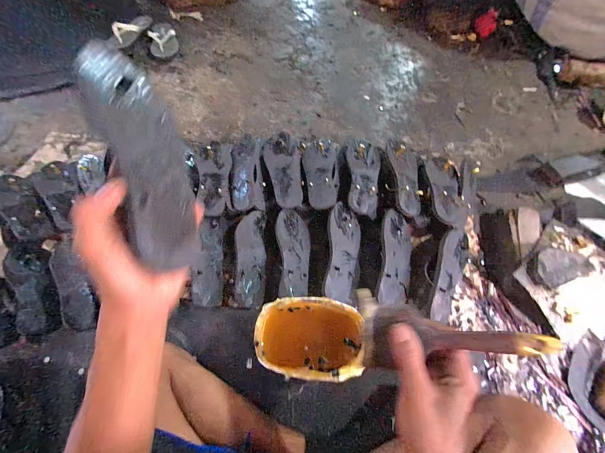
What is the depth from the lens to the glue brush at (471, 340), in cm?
27.5
